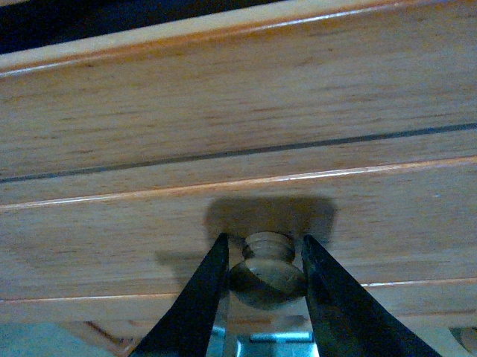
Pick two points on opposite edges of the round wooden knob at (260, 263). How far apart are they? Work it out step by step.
Real size ≈ 2.3 cm
Edges: (252, 235), (275, 308)
Apparent size = sqrt((275 - 252)^2 + (308 - 235)^2) = 77 px
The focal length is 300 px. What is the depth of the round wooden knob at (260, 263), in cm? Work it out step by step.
Depth = focal length * real size / apparent size = 300 * 2.3 / 77 = 9.0 cm
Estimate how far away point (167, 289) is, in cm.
13.6
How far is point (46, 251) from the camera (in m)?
0.114
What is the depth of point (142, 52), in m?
0.057
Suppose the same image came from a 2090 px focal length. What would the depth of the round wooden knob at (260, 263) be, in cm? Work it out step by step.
Depth = focal length * real size / apparent size = 2090 * 2.3 / 77 = 62.4 cm
